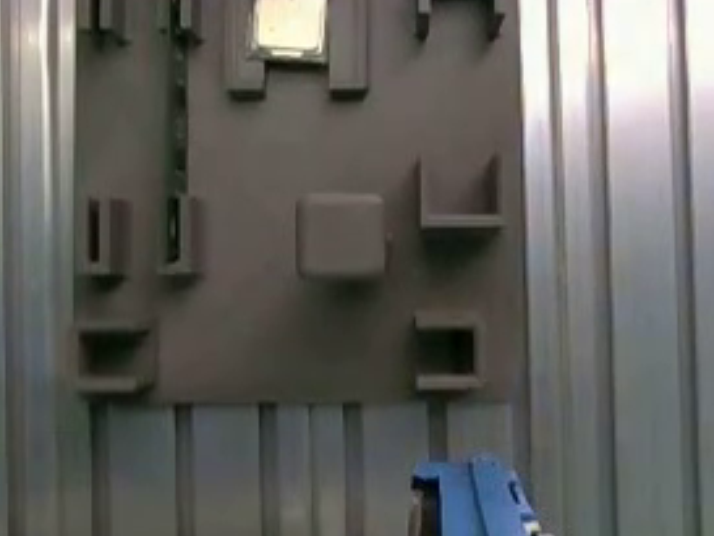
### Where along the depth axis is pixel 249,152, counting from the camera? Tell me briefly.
48.2 cm, roughly.

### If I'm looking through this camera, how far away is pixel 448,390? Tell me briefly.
Approximately 48.0 cm.

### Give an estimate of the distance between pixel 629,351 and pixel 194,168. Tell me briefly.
roughly 21.9 cm

